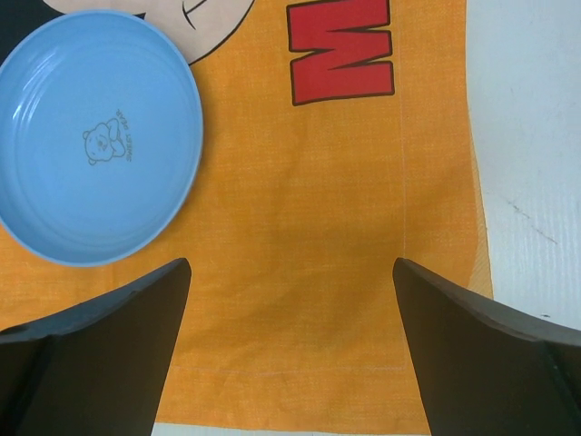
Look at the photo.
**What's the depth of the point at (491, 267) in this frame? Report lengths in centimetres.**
23.7 cm from the camera.

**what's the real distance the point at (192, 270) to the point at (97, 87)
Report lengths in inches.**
I'd say 6.8 in.

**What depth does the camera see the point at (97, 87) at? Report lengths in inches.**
11.5 in.

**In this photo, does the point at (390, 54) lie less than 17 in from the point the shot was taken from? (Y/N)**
Y

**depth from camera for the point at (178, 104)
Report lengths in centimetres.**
About 27.6 cm from the camera.

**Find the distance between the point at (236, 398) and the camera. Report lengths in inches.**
That's 10.4 in.

